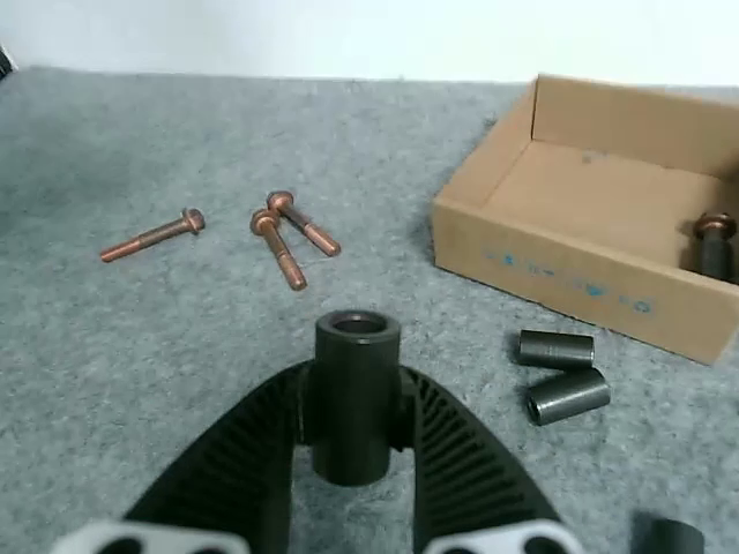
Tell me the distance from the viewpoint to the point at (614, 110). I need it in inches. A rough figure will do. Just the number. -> 14
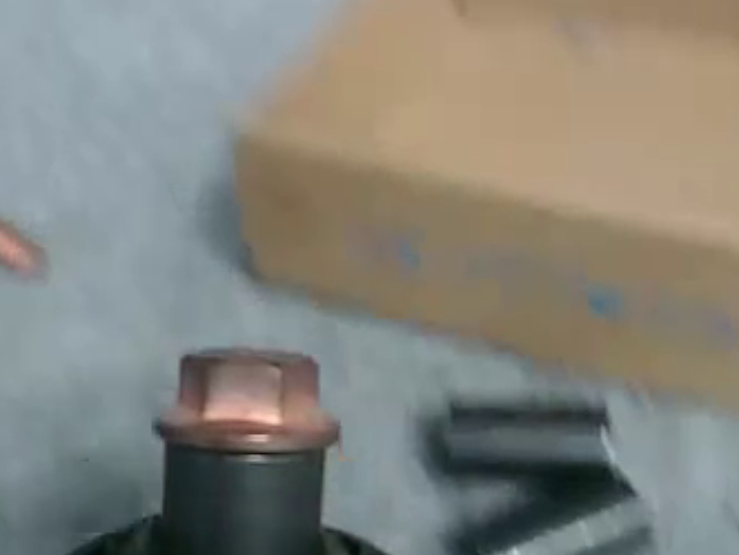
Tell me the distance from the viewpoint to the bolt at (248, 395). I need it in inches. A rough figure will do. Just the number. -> 4
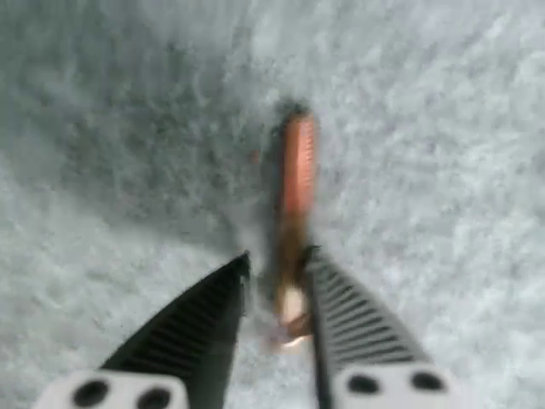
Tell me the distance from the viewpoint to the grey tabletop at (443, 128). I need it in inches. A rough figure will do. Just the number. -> 4
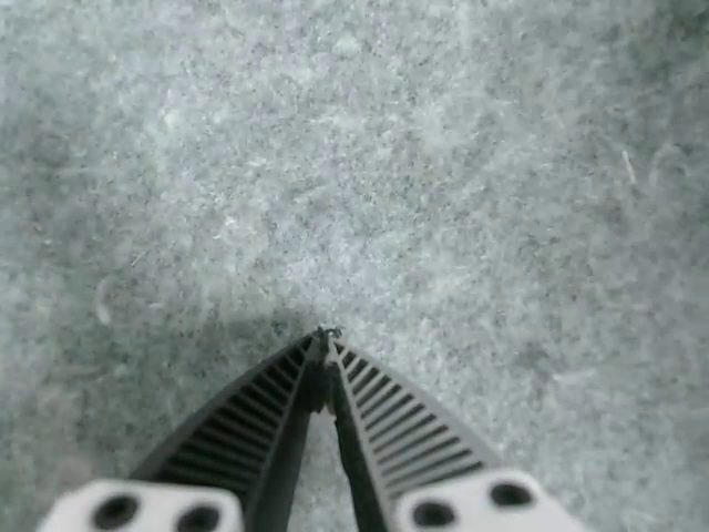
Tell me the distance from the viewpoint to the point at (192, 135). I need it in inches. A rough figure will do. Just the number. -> 6
